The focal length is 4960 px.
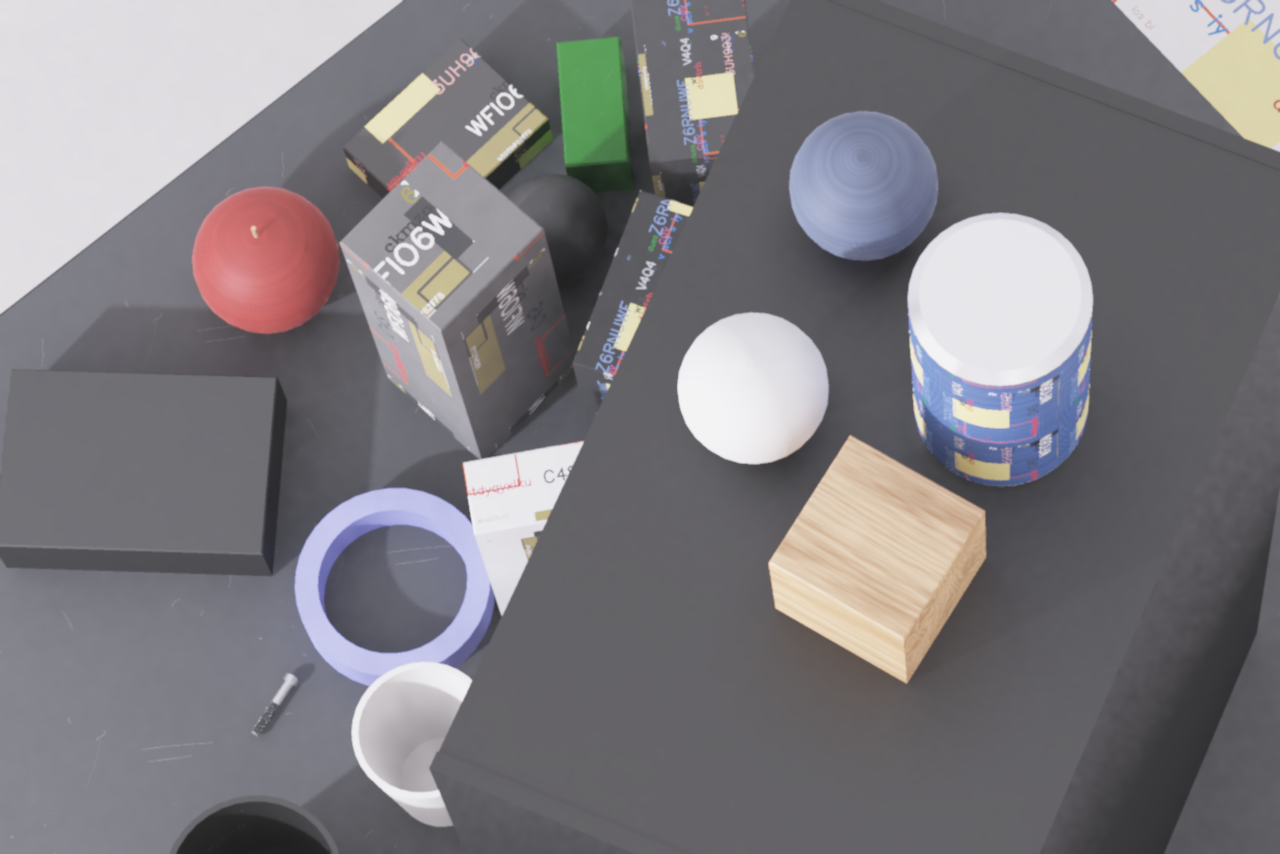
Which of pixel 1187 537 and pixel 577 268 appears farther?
pixel 577 268

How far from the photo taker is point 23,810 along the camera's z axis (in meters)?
2.50

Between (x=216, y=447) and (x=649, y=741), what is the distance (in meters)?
0.70

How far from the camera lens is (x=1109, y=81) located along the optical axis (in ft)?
8.48

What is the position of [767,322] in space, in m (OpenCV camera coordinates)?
(0.048, -0.039, 1.856)

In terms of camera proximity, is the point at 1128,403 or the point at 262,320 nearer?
the point at 1128,403

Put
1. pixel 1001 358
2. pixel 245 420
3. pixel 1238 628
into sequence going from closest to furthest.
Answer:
1. pixel 1001 358
2. pixel 1238 628
3. pixel 245 420

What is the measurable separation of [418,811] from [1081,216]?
2.134 feet

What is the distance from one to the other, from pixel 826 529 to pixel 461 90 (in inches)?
31.70

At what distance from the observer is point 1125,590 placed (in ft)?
6.11

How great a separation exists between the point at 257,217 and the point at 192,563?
179 millimetres

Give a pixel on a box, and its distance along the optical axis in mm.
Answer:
(461, 300), 2362 mm

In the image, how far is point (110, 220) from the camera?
3.13m

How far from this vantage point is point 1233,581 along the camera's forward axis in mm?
2215

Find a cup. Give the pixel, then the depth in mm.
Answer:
(408, 733), 2471 mm

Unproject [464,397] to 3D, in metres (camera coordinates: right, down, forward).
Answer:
(-0.087, -0.015, 2.449)

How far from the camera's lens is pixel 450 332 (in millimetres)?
2369

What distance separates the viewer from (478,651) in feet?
8.23

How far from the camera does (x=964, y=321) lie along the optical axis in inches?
69.78
